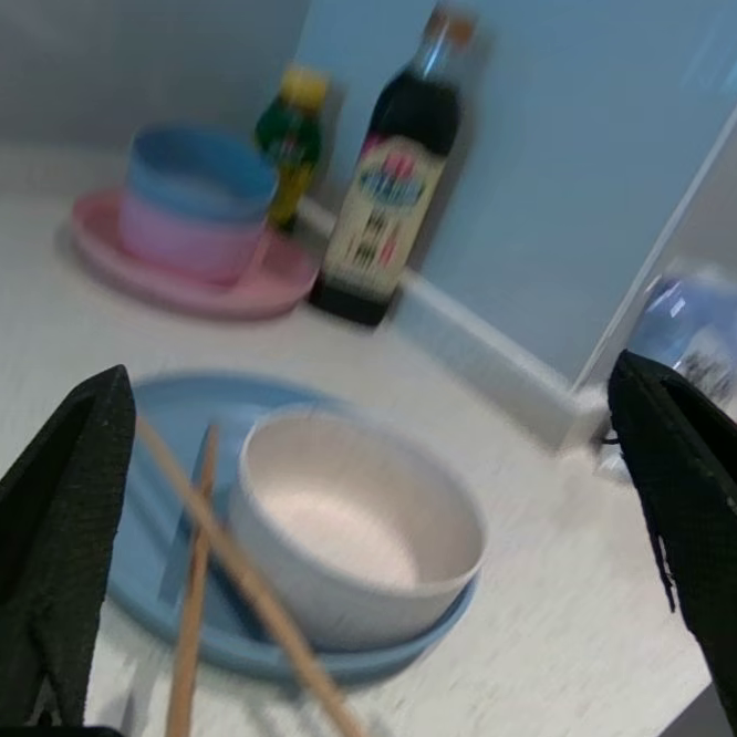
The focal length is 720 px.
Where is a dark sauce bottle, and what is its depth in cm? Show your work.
Location: (416, 117)
Opposite edges: (360, 150), (438, 177)
Apparent size = √((438 - 360)² + (177 - 150)²) = 83 px
Actual size ≈ 6.4 cm
Distance = focal length · actual size / apparent size = 720 · 6.4 / 83 = 55.5 cm
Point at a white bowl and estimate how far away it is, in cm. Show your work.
Location: (352, 516)
Opposite edges: (280, 413), (430, 626)
Apparent size = √((430 - 280)² + (626 - 413)²) = 261 px
Actual size ≈ 12.3 cm
Distance = focal length · actual size / apparent size = 720 · 12.3 / 261 = 33.9 cm
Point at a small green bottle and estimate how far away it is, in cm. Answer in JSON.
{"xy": [288, 125], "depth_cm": 66.4}
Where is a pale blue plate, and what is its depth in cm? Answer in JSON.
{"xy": [185, 402], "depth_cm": 39.9}
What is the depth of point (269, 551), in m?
0.28
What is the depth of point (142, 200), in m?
0.52
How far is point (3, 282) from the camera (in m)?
0.48
